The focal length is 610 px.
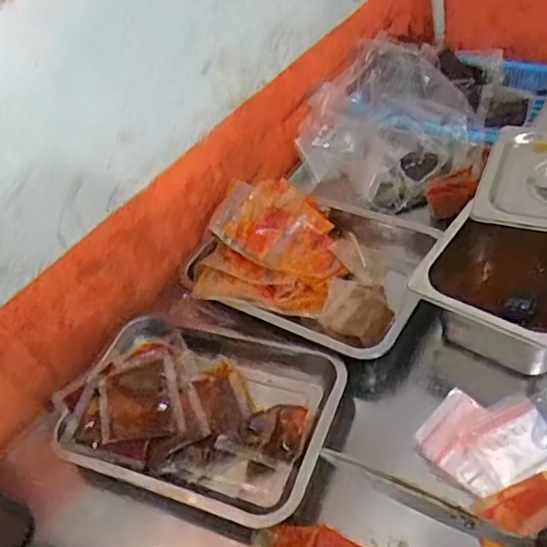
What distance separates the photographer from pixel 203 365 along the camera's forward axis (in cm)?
72.9

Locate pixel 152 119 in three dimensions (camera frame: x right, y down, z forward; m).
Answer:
(-0.147, -0.187, 0.750)

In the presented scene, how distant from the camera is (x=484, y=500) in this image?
0.559 m

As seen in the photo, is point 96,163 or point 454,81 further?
point 454,81

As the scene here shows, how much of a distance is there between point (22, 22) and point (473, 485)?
610 mm

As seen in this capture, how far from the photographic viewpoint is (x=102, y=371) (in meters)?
0.708

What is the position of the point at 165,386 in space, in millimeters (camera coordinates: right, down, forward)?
(-118, 124, 676)

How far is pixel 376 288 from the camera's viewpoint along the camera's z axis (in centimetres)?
74.0

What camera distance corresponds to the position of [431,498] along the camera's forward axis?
35.7cm

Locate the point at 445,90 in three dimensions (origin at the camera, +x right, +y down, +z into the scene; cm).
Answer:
(24.1, -25.5, 84.8)

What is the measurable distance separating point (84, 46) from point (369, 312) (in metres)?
0.425

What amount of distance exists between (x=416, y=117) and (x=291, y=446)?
0.501 meters

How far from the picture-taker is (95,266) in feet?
2.463

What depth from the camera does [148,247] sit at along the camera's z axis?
809 mm

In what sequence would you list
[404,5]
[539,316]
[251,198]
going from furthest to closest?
[404,5], [251,198], [539,316]

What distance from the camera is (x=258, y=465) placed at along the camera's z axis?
629 mm

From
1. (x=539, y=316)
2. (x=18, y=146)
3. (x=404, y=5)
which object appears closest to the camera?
(x=18, y=146)

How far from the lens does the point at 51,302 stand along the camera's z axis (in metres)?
0.720

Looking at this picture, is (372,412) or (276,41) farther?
(276,41)

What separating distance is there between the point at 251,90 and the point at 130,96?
0.770ft

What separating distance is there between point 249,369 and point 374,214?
26.4 cm

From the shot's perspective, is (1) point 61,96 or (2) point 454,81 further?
(2) point 454,81

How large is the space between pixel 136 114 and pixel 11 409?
1.234ft
